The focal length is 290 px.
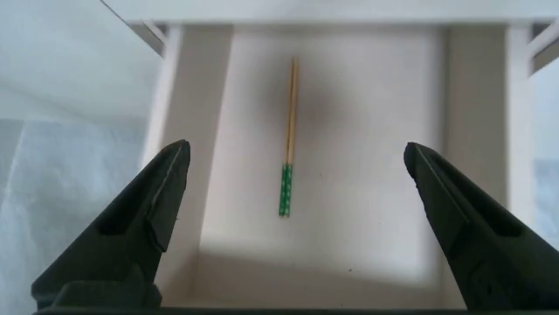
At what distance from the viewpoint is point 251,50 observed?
1.444 feet

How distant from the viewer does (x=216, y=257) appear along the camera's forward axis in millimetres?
396

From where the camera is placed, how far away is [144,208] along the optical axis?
0.280 feet

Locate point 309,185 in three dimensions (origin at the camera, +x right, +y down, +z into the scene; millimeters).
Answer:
(44, 39, 397)

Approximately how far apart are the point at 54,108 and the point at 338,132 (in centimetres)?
58.6

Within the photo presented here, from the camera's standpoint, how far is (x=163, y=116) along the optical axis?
316 mm

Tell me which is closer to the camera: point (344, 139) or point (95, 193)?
point (344, 139)

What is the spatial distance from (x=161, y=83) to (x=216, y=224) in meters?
0.203

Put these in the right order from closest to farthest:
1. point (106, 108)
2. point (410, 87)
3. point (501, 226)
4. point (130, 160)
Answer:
point (501, 226) → point (410, 87) → point (106, 108) → point (130, 160)

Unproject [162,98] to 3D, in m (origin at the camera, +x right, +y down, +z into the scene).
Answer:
(-0.129, -0.065, 0.316)

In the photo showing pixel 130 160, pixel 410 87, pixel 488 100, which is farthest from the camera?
pixel 130 160

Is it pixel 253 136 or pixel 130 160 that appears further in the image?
pixel 130 160

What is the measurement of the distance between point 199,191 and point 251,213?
0.255 feet

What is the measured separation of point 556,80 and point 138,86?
0.466 m

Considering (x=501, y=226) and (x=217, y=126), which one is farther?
(x=217, y=126)

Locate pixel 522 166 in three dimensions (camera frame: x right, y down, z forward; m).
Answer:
(0.210, 0.008, 0.242)

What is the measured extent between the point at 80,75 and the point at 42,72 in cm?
5.8

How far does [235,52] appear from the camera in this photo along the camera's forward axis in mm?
440

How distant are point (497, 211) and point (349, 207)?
303 millimetres

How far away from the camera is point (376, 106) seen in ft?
1.296

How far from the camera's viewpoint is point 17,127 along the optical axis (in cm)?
91.8

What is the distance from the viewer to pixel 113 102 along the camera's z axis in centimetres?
49.2

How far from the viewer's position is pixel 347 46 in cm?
41.2
